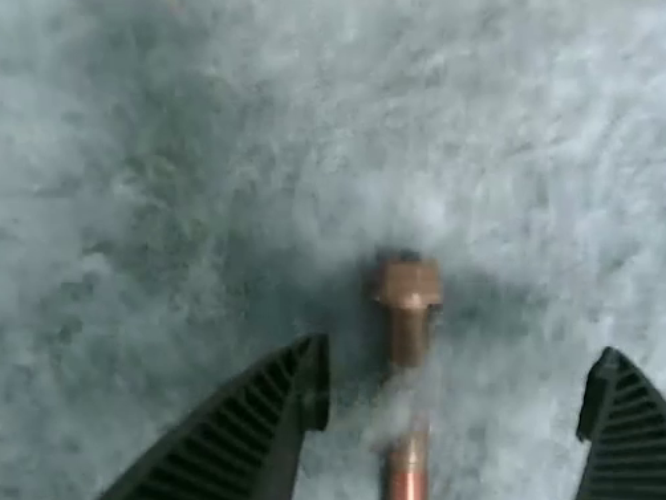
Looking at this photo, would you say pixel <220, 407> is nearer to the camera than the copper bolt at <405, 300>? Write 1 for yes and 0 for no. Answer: 1
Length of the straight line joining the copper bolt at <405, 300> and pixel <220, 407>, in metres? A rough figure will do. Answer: around 0.05 metres
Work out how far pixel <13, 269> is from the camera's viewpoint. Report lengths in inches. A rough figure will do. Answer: around 6 inches
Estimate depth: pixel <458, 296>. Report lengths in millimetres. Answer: around 145 millimetres
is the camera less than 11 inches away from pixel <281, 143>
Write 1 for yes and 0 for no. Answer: 1
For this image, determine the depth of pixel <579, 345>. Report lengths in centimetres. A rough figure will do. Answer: around 14 centimetres
